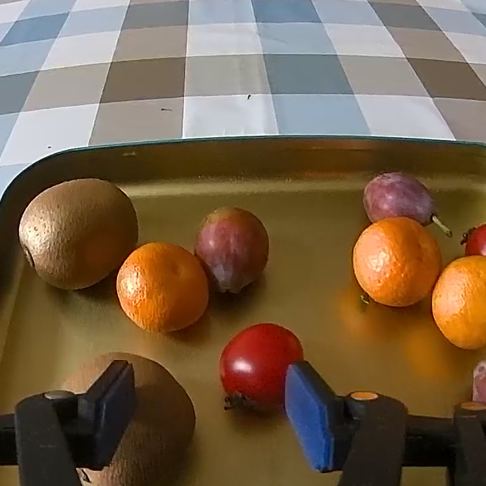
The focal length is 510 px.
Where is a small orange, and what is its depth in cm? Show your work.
Location: (160, 279)
Opposite edges: (116, 287), (207, 287)
Apparent size = 207 - 116 = 91 px
True size: about 4.0 cm
Depth = focal length * true size / apparent size = 510 * 4.0 / 91 = 22.4 cm
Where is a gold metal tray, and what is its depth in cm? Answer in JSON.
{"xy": [25, 334], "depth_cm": 23.1}
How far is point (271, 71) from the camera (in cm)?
37.5
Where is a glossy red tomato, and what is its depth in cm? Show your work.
Location: (254, 361)
Opposite edges: (256, 409), (264, 323)
Apparent size = sqrt((264 - 256)^2 + (409 - 323)^2) = 86 px
True size: about 3.5 cm
Depth = focal length * true size / apparent size = 510 * 3.5 / 86 = 20.8 cm
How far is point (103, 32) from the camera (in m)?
0.43
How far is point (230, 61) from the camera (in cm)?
38.7
